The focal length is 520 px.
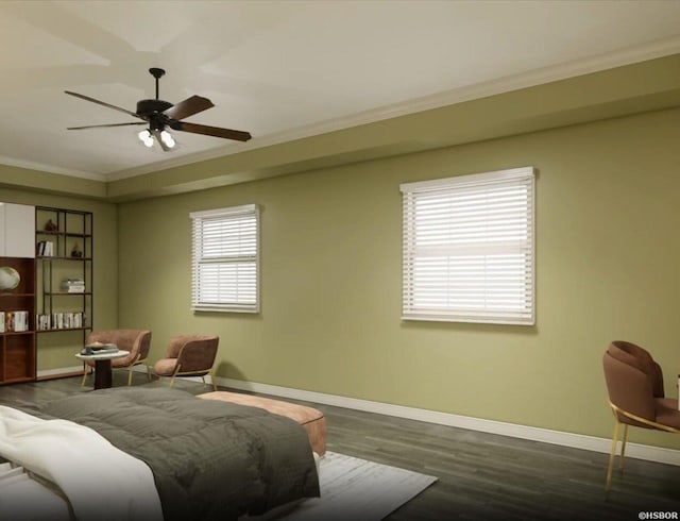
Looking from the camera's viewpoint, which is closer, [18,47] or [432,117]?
[18,47]

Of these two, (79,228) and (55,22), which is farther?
(79,228)

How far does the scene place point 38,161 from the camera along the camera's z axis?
22.4 feet

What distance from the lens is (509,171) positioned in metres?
4.57

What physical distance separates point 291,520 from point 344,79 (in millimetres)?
3212

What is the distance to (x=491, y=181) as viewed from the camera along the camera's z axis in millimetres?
4688

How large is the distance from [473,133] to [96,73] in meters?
3.12

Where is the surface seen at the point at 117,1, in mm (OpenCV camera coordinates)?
(-1305, -1517, 3047)

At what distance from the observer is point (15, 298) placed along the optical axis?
719cm

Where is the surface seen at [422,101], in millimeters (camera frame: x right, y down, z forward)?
(737, -1421, 4648)

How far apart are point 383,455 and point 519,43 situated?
315 centimetres

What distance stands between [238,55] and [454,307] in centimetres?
289

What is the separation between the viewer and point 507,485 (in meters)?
3.39

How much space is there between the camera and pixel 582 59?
3816 mm

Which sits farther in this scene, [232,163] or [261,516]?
[232,163]

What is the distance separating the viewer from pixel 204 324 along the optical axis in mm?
7141

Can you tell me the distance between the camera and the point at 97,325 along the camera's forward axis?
806cm

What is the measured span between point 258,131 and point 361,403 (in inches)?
122

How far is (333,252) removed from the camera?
5.82 m

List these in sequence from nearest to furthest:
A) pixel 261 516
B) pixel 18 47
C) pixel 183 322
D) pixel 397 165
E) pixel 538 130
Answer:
pixel 261 516 → pixel 18 47 → pixel 538 130 → pixel 397 165 → pixel 183 322

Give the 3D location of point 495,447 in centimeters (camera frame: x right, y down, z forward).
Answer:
(126, 151, 420)

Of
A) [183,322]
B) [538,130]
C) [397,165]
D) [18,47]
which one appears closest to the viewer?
[18,47]

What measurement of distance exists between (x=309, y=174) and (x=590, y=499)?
424cm
